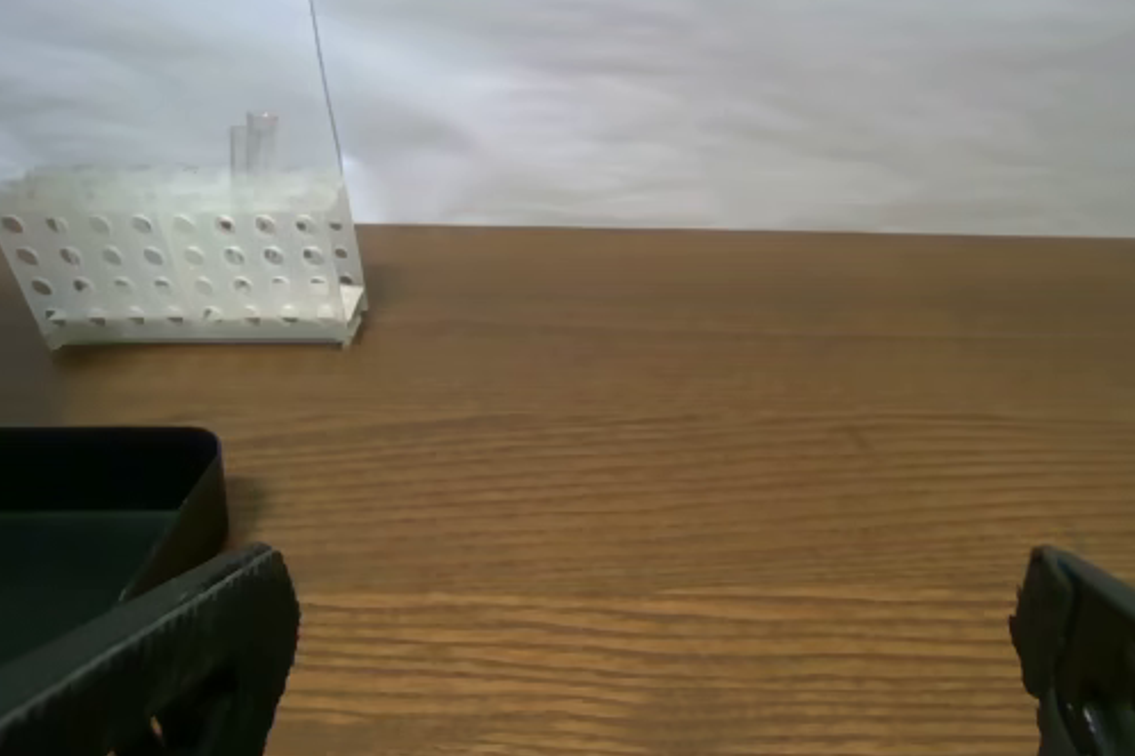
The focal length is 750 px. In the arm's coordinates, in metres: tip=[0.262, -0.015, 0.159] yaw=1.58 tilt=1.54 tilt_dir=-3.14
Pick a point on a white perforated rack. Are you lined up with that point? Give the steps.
White perforated rack: at (179, 275)
Where the gripper would land if lowered straight down: below the picture
Error right in the picture ≈ -0.279 m
Error up in the picture ≈ 0.328 m
Picture right, in the arm's axes = (cos(yaw), sin(yaw)) = (cos(1.58), sin(1.58)) = (-0.009, 1.000)
Picture up, in the arm's axes = (-sin(yaw), cos(yaw)) = (-1.000, -0.009)
Move = error right × picture right + error up × picture up = -0.279 × (-0.009, 1.000) + 0.328 × (-1.000, -0.009) = (-0.325, -0.282) m
Goal = tip + move = (0.262, -0.015) + (-0.325, -0.282) = (-0.063, -0.297) m
Length of the move = √((-0.325)² + (-0.282)²) = 0.430 m
Lined up (within 0.02 m)? 0.430 ≥ 0.02, so no
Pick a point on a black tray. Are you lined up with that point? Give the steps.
Black tray: at (83, 503)
Where the gripper would land if lowered straight down: below the picture
Error right in the picture ≈ -0.250 m
Error up in the picture ≈ 0.178 m
Picture right, in the arm's axes = (cos(yaw), sin(yaw)) = (cos(1.58), sin(1.58)) = (-0.009, 1.000)
Picture up, in the arm's axes = (-sin(yaw), cos(yaw)) = (-1.000, -0.009)
Move = error right × picture right + error up × picture up = -0.250 × (-0.009, 1.000) + 0.178 × (-1.000, -0.009) = (-0.176, -0.252) m
Goal = tip + move = (0.262, -0.015) + (-0.176, -0.252) = (0.086, -0.267) m
Length of the move = √((-0.176)² + (-0.252)²) = 0.307 m
Lined up (within 0.02 m)? 0.307 ≥ 0.02, so no
